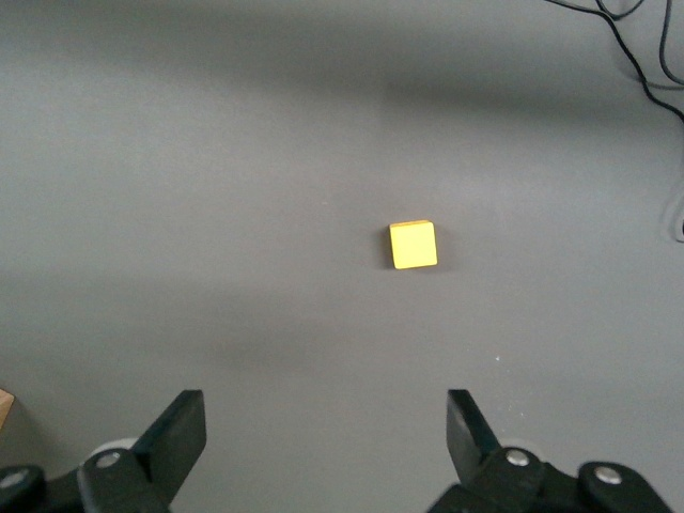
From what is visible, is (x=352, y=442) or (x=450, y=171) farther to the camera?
(x=352, y=442)

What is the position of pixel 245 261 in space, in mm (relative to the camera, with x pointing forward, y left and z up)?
(559, 134, -4)

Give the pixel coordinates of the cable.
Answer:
(642, 78)

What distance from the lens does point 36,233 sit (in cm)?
57.3

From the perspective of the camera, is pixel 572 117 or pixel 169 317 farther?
pixel 169 317

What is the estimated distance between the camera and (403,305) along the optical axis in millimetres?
553

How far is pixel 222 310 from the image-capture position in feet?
1.875

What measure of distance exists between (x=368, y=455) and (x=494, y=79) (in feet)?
1.744

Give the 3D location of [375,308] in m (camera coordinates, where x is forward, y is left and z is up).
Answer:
(0.556, -0.041, -0.067)

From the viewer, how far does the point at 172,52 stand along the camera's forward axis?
526 mm

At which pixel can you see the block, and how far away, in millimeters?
(412, 246), 492 millimeters

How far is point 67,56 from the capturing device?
53.5 cm

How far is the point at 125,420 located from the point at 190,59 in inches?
20.38

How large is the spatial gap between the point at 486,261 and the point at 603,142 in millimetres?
202

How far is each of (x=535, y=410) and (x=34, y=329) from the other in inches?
28.38

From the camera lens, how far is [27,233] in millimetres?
574

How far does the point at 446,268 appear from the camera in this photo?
542 millimetres

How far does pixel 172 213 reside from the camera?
55.6 centimetres
